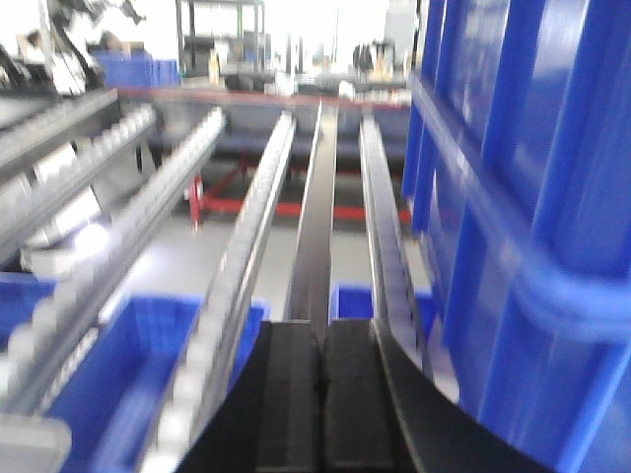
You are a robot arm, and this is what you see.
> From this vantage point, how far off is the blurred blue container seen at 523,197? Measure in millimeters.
268 mm.
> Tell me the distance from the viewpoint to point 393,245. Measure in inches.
22.2 in.
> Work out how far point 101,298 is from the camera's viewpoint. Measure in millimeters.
486 mm.
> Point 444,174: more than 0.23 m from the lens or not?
Yes.
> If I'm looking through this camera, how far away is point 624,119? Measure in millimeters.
182 mm.
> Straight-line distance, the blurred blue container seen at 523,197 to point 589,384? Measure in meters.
0.100 m.
